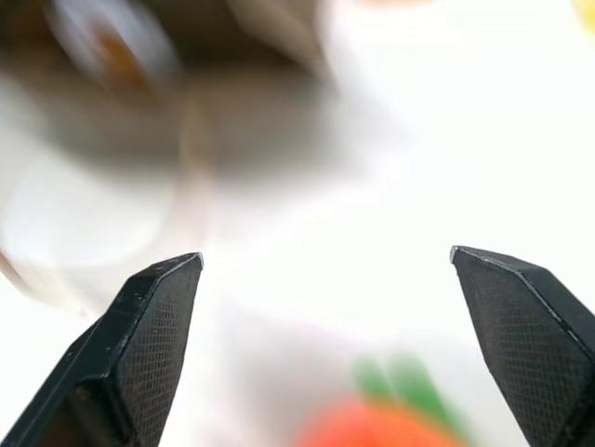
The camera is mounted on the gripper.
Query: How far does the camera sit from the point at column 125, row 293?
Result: 7.1 cm.
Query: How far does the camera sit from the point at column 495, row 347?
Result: 8.0 cm.
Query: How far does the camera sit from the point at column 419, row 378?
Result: 15.7 cm.
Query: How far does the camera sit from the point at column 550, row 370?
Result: 6.3 cm.
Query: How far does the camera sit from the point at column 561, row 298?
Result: 6.6 cm.
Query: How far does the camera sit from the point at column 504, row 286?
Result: 7.7 cm.
